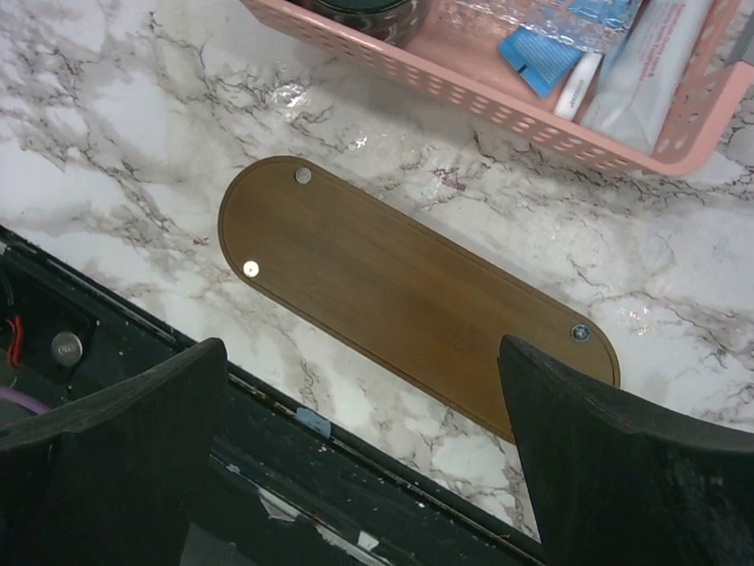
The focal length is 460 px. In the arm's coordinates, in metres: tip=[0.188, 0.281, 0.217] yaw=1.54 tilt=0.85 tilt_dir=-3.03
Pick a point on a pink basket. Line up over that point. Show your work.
Pink basket: pixel (454, 76)
Spot straight below the gripper: (416, 305)
Offset right in the image: about 0.028 m
Offset up in the image: about 0.125 m
Image right, in the arm's axes = (cos(yaw), sin(yaw)) = (cos(1.54), sin(1.54)) = (0.031, 1.000)
Image up, in the arm's axes = (-sin(yaw), cos(yaw)) = (-1.000, 0.031)
Move = offset right * image right + offset up * image up = 0.028 * (0.031, 1.000) + 0.125 * (-1.000, 0.031) = (-0.124, 0.032) m
Goal = tip + move = (0.188, 0.281) + (-0.124, 0.032) = (0.064, 0.313) m
Length of the move = sqrt((-0.124)^2 + 0.032^2) = 0.128 m
Lined up before moving (within 0.02 m)? 0.128 >= 0.02, so no
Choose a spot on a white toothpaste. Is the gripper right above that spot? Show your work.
White toothpaste: pixel (629, 109)
Spot straight below the gripper: (416, 305)
Offset right in the image: about 0.134 m
Offset up in the image: about 0.121 m
Image right, in the arm's axes = (cos(yaw), sin(yaw)) = (cos(1.54), sin(1.54)) = (0.031, 1.000)
Image up, in the arm's axes = (-sin(yaw), cos(yaw)) = (-1.000, 0.031)
Move = offset right * image right + offset up * image up = 0.134 * (0.031, 1.000) + 0.121 * (-1.000, 0.031) = (-0.117, 0.138) m
Goal = tip + move = (0.188, 0.281) + (-0.117, 0.138) = (0.071, 0.419) m
Length of the move = sqrt((-0.117)^2 + 0.138^2) = 0.181 m
Lined up (within 0.02 m)? 0.181 >= 0.02, so no
